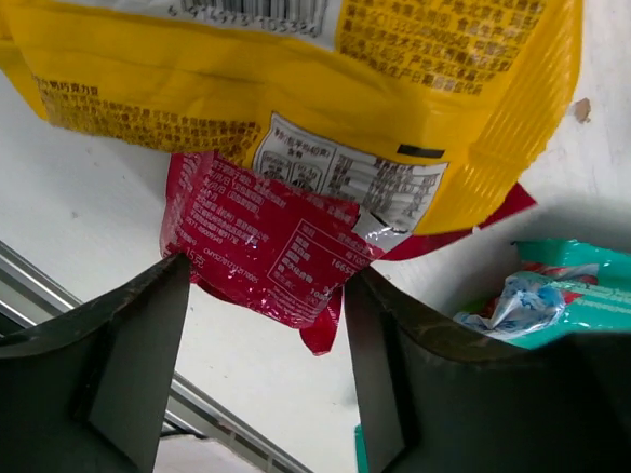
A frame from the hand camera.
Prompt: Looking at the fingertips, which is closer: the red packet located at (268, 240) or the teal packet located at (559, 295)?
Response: The red packet

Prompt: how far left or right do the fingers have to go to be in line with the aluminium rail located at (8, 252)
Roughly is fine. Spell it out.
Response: Left by twelve centimetres

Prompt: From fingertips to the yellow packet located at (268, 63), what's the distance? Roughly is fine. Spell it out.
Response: Eight centimetres

